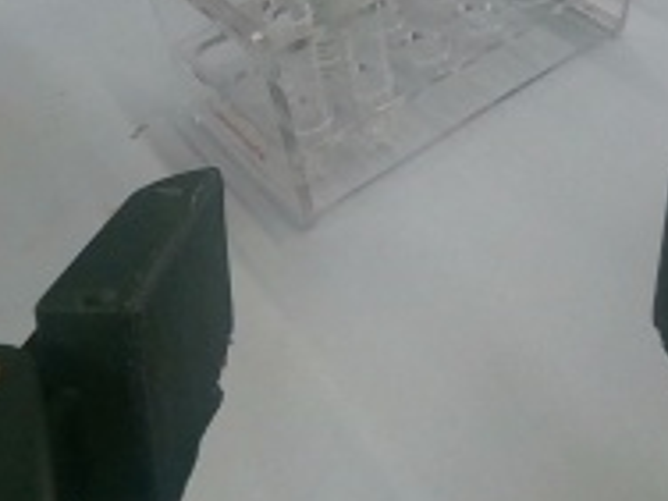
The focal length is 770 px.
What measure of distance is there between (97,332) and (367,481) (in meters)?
0.14

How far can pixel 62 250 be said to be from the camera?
263 millimetres

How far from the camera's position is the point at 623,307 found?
0.713ft

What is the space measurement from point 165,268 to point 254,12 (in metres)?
0.15

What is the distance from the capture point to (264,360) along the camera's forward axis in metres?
0.22

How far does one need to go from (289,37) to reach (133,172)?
3.94 inches

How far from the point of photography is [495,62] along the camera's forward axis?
0.29m

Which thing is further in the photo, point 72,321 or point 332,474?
point 332,474

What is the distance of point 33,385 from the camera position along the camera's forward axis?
0.234 feet

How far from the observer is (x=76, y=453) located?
77 millimetres

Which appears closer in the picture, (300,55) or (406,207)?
(300,55)

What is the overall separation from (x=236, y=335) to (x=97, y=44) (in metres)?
0.17

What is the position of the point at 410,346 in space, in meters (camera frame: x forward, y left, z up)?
(0.220, -0.022, -0.027)

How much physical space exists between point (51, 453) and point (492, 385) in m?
0.16

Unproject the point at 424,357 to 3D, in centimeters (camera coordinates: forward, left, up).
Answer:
(21.7, -2.6, -3.0)

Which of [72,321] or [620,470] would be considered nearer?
[72,321]

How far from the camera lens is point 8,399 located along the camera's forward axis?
0.07 m

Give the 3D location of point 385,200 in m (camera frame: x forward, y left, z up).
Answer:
(0.256, -0.017, 0.017)

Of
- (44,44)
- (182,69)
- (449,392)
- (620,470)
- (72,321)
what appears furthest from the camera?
(44,44)

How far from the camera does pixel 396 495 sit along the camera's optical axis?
0.19m

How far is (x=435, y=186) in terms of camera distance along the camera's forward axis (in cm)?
25.7

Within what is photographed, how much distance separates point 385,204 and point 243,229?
1.87 inches

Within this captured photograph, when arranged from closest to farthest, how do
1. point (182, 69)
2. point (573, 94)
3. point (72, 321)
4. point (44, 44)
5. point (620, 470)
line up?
point (72, 321)
point (620, 470)
point (573, 94)
point (182, 69)
point (44, 44)
